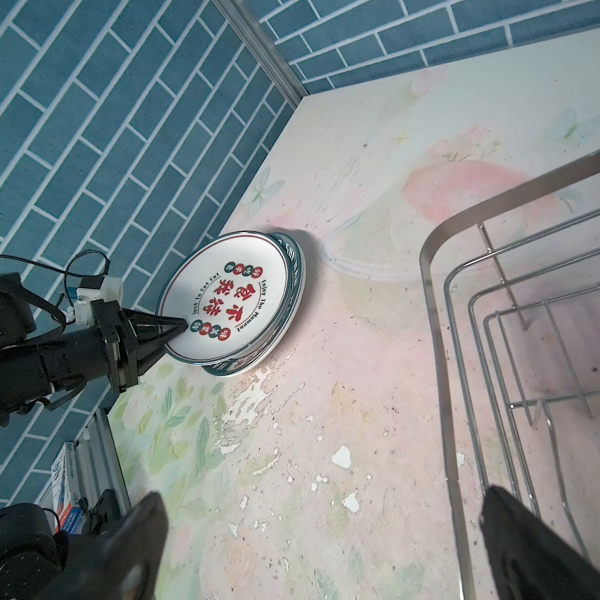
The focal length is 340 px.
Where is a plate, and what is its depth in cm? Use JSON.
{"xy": [226, 290], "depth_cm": 47.1}
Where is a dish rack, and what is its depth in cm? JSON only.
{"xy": [519, 411], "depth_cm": 23.7}
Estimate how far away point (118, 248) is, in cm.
61.1
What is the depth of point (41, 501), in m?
0.649
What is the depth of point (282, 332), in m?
0.386
